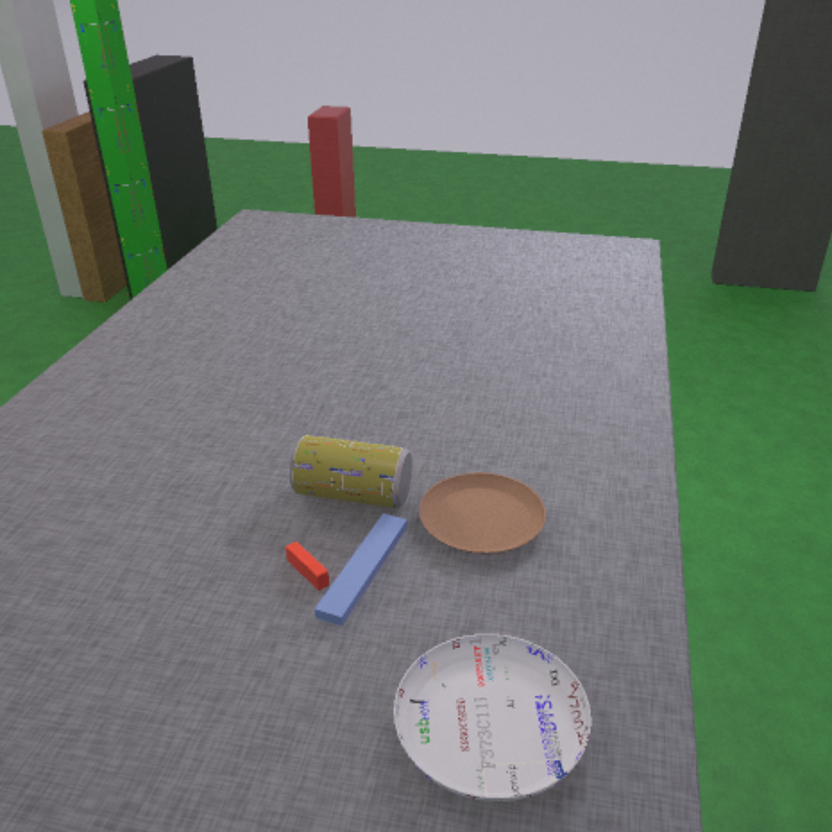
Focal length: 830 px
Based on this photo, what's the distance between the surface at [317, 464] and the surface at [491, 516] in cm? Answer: approximately 19.4 centimeters
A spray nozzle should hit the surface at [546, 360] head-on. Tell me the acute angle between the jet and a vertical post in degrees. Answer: approximately 0°
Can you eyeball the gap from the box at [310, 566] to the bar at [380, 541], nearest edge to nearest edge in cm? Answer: approximately 0.8 centimeters
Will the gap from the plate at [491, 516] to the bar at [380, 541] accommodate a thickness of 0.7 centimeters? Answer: yes
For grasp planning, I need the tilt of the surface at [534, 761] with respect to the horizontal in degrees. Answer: approximately 0°
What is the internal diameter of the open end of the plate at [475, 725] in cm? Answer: approximately 15.5 centimeters
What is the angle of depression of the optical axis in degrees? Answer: approximately 32°
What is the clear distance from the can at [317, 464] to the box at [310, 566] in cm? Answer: approximately 7.6 centimeters
